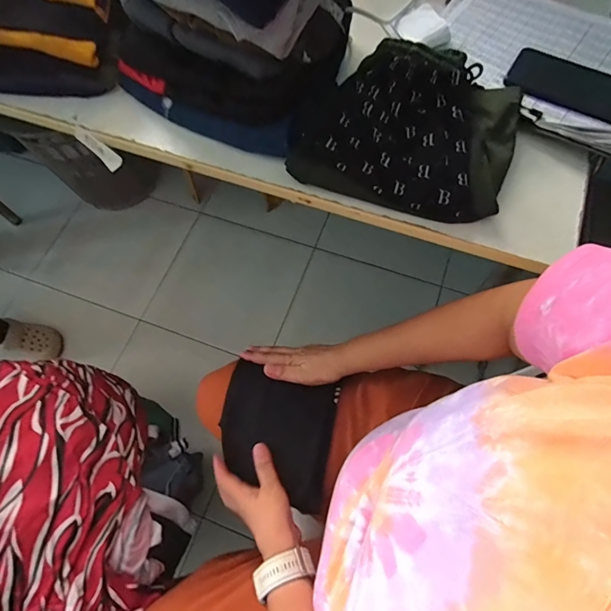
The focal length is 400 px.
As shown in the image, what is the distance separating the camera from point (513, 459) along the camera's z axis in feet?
0.819

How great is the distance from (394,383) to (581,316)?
0.917ft

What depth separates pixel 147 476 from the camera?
0.653 m

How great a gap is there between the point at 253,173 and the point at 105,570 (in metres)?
0.557

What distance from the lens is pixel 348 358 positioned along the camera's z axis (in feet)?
1.723

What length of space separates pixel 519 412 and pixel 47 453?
2.005 feet

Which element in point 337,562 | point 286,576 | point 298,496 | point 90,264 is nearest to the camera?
point 337,562

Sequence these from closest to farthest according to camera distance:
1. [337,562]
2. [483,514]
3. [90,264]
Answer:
[483,514], [337,562], [90,264]

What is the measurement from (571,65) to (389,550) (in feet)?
2.092

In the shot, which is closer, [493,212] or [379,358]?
[493,212]

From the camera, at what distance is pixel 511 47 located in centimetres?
56.5

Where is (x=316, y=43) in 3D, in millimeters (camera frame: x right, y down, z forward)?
(12, -294, 449)

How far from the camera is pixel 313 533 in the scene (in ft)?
1.785

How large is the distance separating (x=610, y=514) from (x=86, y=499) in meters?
0.606

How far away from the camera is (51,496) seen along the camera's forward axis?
54.8 centimetres

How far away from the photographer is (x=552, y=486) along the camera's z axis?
8.69 inches

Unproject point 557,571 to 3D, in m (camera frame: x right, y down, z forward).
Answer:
(0.127, 0.134, 0.201)

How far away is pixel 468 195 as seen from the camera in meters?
0.445

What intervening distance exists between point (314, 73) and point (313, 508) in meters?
0.527

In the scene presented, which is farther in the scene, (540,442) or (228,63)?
(228,63)

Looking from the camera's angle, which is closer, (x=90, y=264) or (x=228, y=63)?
(x=228, y=63)

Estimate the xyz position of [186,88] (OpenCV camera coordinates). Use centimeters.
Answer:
(-14.7, -26.9, 49.6)

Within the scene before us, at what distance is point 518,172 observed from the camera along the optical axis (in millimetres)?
485
